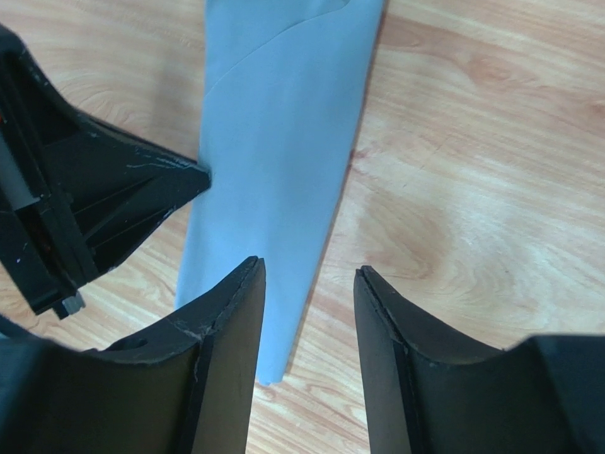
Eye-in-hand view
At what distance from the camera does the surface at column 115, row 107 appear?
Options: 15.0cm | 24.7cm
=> 24.7cm
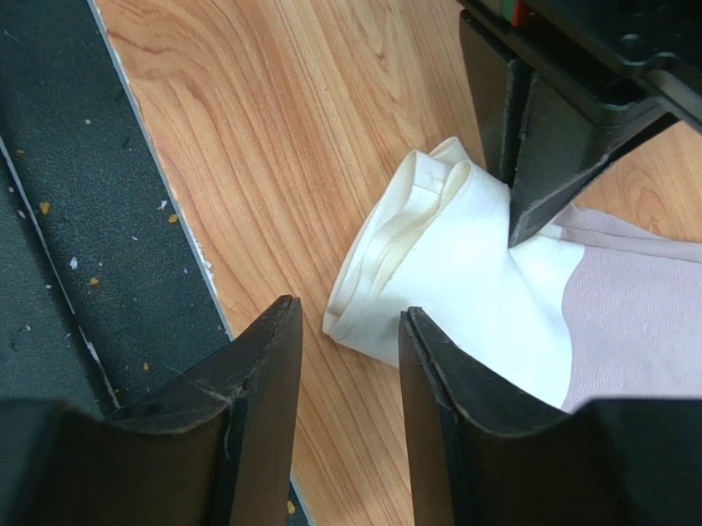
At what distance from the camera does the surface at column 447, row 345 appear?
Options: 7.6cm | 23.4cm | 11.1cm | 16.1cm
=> 11.1cm
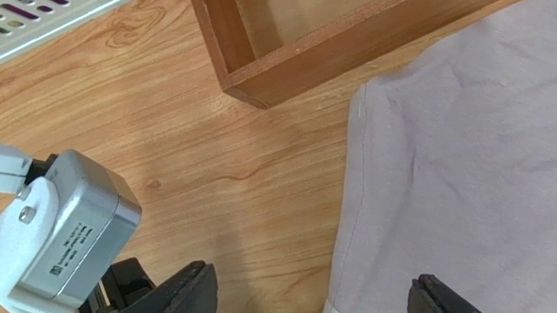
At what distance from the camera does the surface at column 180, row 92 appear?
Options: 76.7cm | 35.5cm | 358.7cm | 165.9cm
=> 35.5cm
